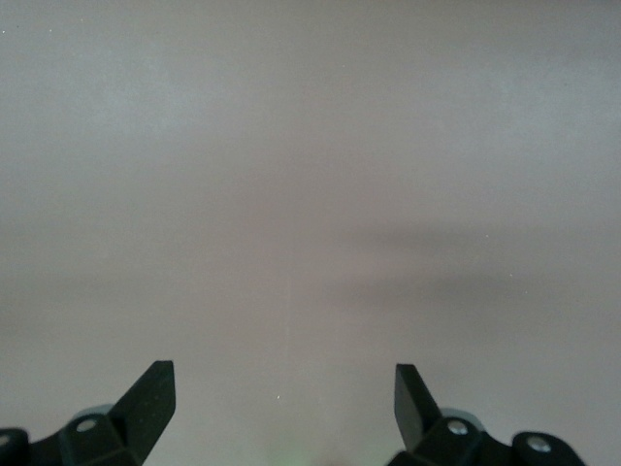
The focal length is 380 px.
farther object (the surface at column 24, row 210 | the surface at column 340, row 425): surface at column 340, row 425
range the surface at column 397, row 323 to the surface at column 396, row 226 (cm): 16.0
range to the surface at column 192, row 143 (cm): 52.8
range to the surface at column 197, row 175 (cm): 53.8
depth to the surface at column 536, row 157 (cm): 55.5
the surface at column 536, row 157 to the surface at column 197, row 175 dist (cm): 49.9
the surface at column 397, row 323 z-depth (cm): 60.5
